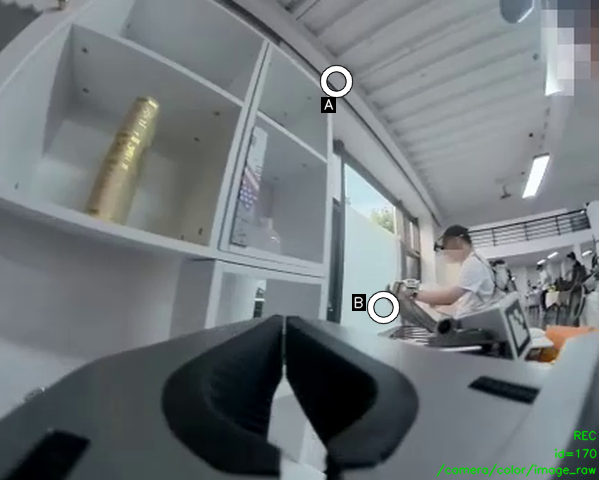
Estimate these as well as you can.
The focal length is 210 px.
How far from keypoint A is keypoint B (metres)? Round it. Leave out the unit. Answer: 2.4
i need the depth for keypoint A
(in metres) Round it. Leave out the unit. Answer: 1.3
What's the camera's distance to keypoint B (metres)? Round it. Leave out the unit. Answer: 2.4
